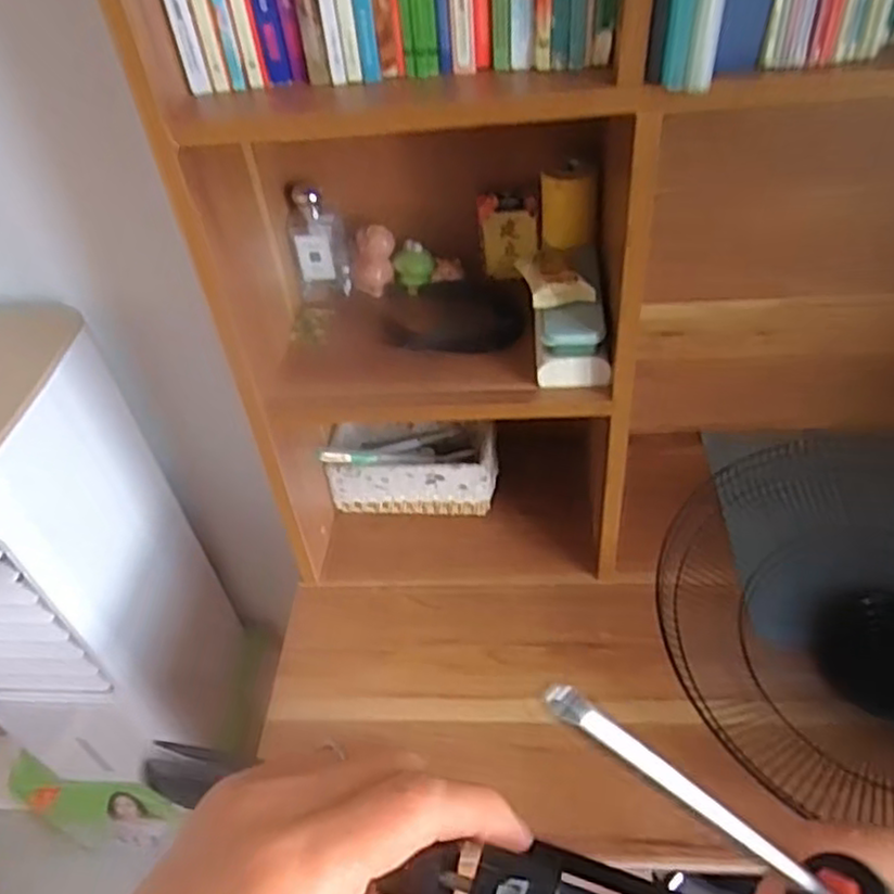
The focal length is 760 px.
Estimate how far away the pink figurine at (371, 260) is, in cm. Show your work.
Edges: (375, 224), (372, 296)
Actual size ≈ 7.3 cm
Size in the image = √((375 - 372)² + (296 - 224)²) = 72 px
Depth = focal length × actual size / size in the image = 760 × 7.3 / 72 = 77.1 cm
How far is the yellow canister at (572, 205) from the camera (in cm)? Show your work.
Edges: (570, 159), (572, 250)
Actual size ≈ 8.2 cm
Size in the image = √((572 - 570)² + (250 - 159)²) = 91 px
Depth = focal length × actual size / size in the image = 760 × 8.2 / 91 = 68.5 cm
